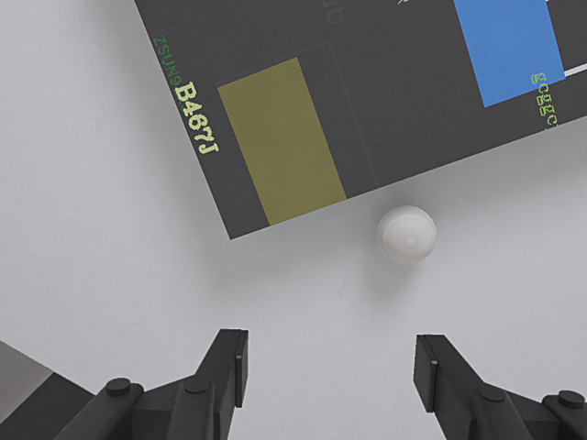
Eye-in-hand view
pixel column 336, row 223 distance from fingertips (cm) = 11.3
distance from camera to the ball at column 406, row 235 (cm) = 21.5
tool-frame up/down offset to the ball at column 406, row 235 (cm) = up 1.2
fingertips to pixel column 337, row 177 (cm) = 9.0
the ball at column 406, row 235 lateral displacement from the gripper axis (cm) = right 3.6
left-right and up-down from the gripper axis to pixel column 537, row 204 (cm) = right 10.0, up 2.1
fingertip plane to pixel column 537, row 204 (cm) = 10.8
